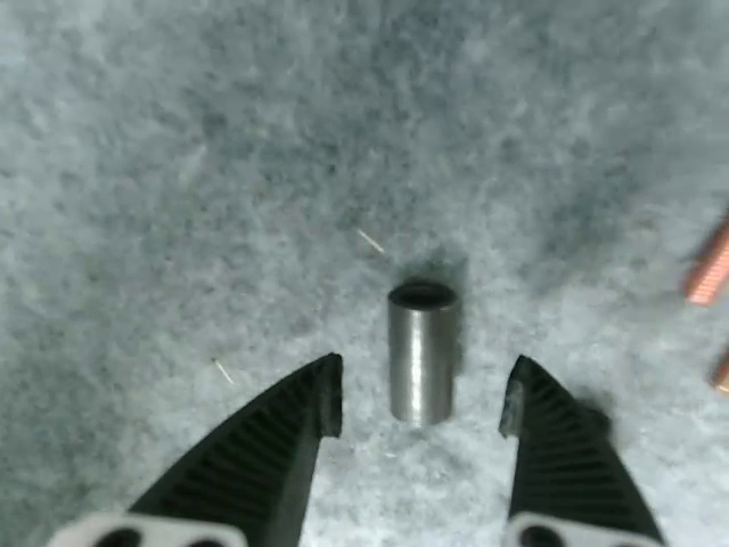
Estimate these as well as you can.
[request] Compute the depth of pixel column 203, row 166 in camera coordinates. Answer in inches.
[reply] 4.8
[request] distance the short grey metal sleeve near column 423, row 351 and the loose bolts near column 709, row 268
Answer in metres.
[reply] 0.081
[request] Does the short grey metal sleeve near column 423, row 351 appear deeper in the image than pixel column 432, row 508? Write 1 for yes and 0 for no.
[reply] 0
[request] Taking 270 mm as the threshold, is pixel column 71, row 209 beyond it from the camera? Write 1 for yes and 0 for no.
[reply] 0
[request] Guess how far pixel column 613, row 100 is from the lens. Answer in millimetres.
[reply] 127
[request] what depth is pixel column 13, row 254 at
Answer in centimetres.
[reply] 12.5
